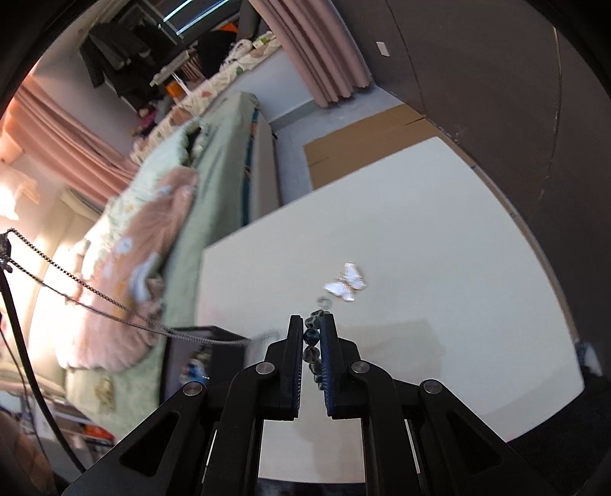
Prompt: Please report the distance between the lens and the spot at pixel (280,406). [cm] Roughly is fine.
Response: Close to 6cm.

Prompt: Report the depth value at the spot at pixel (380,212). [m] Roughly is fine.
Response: About 0.27m.

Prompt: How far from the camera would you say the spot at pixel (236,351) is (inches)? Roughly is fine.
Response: Roughly 10in from the viewpoint.

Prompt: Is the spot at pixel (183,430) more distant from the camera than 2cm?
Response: Yes.

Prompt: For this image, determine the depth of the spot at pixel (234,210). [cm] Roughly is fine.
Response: 60cm.

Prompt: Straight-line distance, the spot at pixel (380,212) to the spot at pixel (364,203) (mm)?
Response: Roughly 26mm.

